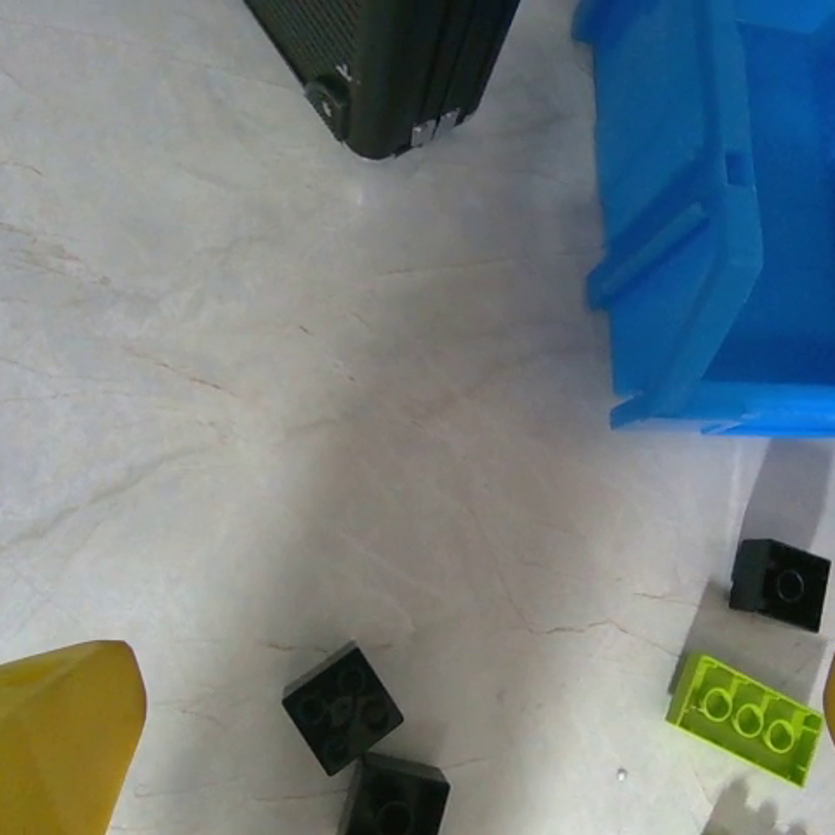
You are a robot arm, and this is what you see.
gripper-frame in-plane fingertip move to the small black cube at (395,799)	2.9cm left, then 14.8cm down.
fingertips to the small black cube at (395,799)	17.3cm.
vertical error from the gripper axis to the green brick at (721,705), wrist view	15.8cm down.
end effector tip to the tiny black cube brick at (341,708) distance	16.8cm.
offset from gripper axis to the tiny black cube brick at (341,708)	4.8cm left, then 12.4cm down.
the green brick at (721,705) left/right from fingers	10.1cm right.
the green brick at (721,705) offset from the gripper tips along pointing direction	13.3cm.
